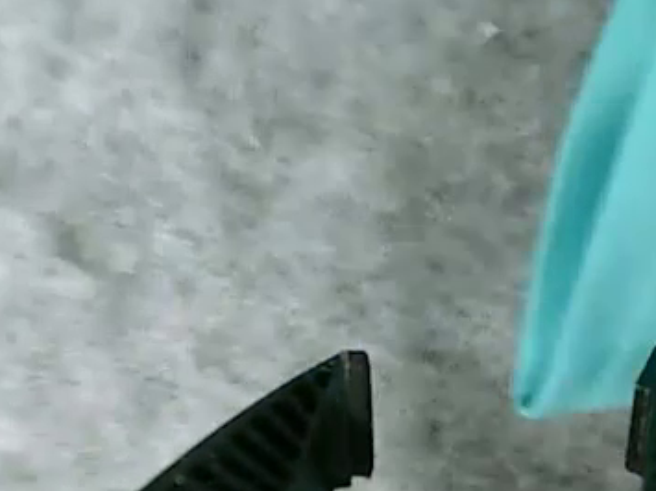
Compare pixel (45, 336) with pixel (348, 37): which one is closer to the camera?
pixel (348, 37)

Compute the depth of pixel (2, 96) in camera coordinates. I need it in centimetres. No need to be exact.
14

i need the depth for pixel (468, 174)
I need it in centimetres. No need to be exact.
14

Tell me the distance from the viewpoint to pixel (357, 176). I need it in centimetres. No need to be exact.
14

Work out how far pixel (401, 82) is from the camera's viewpoint. I need it in centimetres. No need to be exact.
13

distance from pixel (468, 174) to pixel (414, 403) (centimetres)? No need to be exact.
4

